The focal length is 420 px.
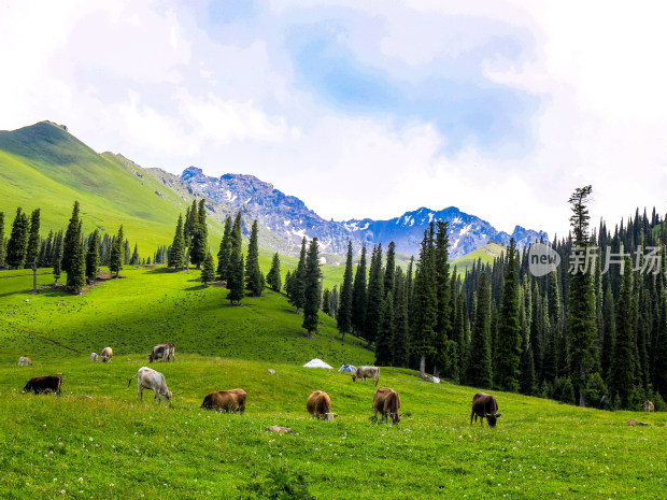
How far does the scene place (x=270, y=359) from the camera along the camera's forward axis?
7673 cm

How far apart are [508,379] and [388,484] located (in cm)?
6413

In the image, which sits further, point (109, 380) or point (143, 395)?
point (109, 380)

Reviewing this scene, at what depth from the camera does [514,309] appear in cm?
7040

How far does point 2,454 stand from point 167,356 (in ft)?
103

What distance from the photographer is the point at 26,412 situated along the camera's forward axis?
15.4 metres

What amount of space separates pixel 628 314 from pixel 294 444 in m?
77.2

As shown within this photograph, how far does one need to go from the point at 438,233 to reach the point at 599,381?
3560 cm

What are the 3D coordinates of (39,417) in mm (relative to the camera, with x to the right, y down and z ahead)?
(-10737, 6160, 15233)

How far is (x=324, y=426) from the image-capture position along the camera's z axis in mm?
19951

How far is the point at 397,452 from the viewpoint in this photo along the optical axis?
56.7ft

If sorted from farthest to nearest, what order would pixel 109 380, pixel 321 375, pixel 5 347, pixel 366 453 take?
pixel 5 347
pixel 321 375
pixel 109 380
pixel 366 453

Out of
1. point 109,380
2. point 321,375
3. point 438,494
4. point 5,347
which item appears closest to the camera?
point 438,494

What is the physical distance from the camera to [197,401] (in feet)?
96.0

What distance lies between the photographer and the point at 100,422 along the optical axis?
52.1ft

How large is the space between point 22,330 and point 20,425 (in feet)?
265

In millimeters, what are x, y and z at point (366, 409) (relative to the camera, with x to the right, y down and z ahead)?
(2776, 13493, 34961)

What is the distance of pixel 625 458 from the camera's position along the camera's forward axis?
18.0 m

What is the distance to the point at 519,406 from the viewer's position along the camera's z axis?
44.4 m

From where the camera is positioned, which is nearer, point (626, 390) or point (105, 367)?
point (105, 367)

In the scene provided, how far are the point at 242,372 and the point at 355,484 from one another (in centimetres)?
2589

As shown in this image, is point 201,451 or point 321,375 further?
point 321,375

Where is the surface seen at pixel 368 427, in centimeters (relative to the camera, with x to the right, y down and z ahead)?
(174, 883, 2050)
